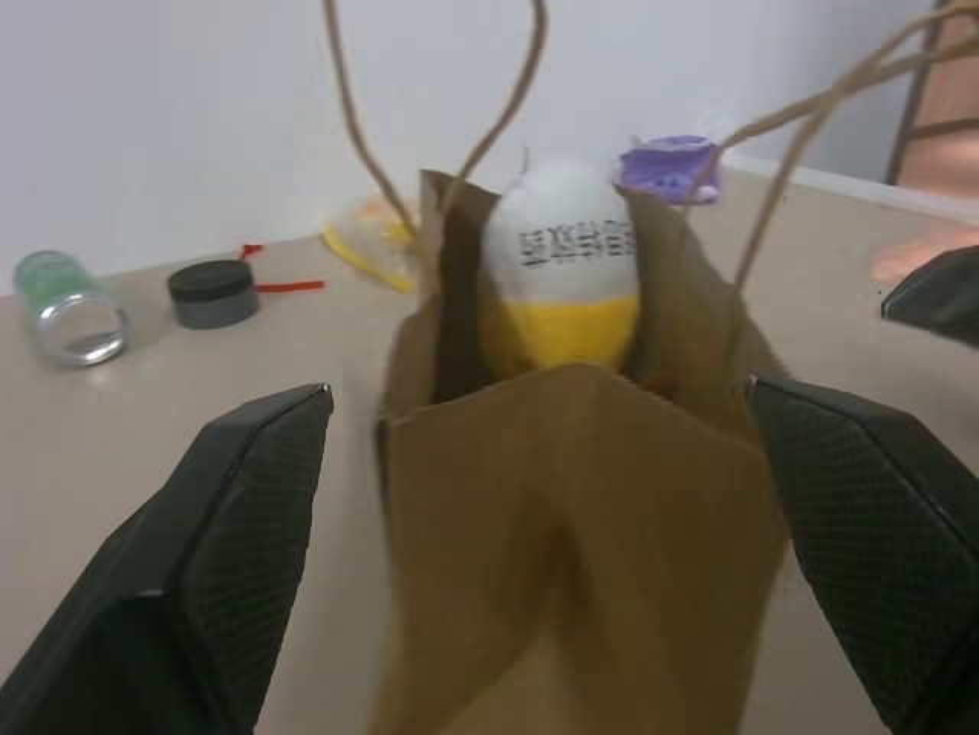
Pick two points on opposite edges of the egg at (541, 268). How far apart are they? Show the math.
Actual size ≈ 5.8 cm
Edges: (481, 268), (635, 268)
Size in pixels = 635 - 481 = 154 px
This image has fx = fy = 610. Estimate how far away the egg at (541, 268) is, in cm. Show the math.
Depth = focal length * actual size / size in pixels = 610 * 5.8 / 154 = 23.0 cm
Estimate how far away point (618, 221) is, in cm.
22.6
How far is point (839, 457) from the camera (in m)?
0.077
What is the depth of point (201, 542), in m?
0.059
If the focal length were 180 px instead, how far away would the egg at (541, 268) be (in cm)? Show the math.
Depth = focal length * actual size / size in pixels = 180 * 5.8 / 154 = 6.8 cm
